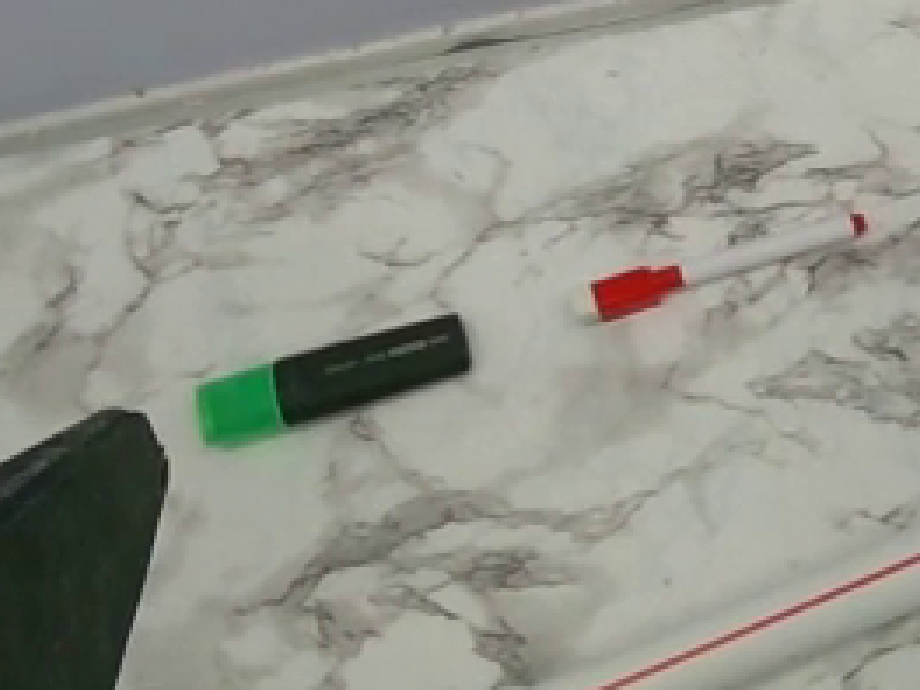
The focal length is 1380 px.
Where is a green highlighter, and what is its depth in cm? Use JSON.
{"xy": [320, 383], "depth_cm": 51.6}
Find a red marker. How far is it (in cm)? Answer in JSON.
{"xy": [648, 285], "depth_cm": 51.4}
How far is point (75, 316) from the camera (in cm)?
56.5
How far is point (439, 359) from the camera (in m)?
0.518
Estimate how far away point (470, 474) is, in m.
0.503
